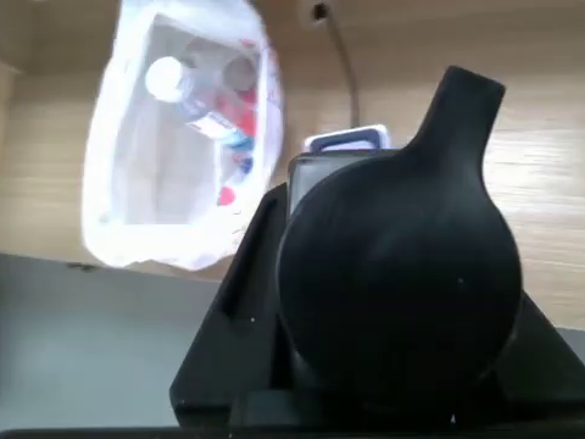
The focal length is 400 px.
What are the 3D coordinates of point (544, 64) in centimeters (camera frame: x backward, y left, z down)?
(-43.2, -28.6, -17.7)

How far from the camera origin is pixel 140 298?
138.8 cm

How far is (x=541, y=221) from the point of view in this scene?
0.422 m

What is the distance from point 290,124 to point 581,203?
0.364 metres

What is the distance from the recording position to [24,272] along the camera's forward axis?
161.1cm

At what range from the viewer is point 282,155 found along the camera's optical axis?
1.807ft

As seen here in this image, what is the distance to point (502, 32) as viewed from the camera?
0.448 meters

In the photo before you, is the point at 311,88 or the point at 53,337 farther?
the point at 53,337

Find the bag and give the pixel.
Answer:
(179, 145)

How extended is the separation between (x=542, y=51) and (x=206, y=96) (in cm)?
38.0

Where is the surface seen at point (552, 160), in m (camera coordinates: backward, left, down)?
(-0.423, -0.290, -0.066)

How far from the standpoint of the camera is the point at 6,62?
0.731 meters

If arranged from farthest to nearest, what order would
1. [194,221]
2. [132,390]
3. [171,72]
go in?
[132,390] → [194,221] → [171,72]

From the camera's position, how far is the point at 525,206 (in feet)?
1.408

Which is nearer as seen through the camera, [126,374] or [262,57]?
[262,57]

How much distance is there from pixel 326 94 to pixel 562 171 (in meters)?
0.299

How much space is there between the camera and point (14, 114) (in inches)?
28.54

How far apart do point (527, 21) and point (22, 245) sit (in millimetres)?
798
